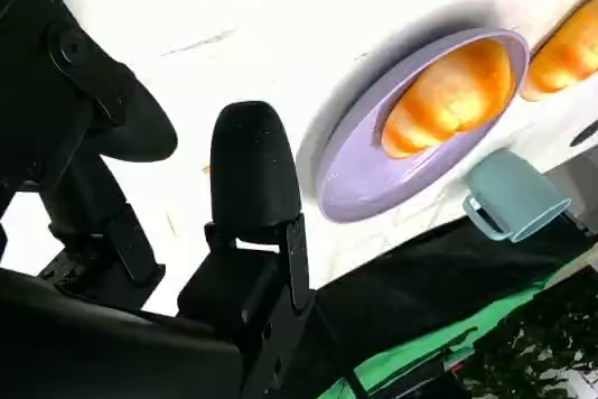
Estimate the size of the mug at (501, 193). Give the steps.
True size ≈ 11.1 cm
Endpoints: (472, 168), (541, 228)
Size in the image = √((541 − 472)² + (228 − 168)²) = 91 px
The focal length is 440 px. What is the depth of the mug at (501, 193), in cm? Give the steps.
Distance = focal length × true size / size in the image = 440 × 11.1 / 91 = 53.7 cm
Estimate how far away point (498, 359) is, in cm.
392.2
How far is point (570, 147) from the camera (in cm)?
67.5
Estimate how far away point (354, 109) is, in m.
0.298
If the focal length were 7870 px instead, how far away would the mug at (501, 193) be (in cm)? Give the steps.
Distance = focal length × true size / size in the image = 7870 × 11.1 / 91 = 960.0 cm
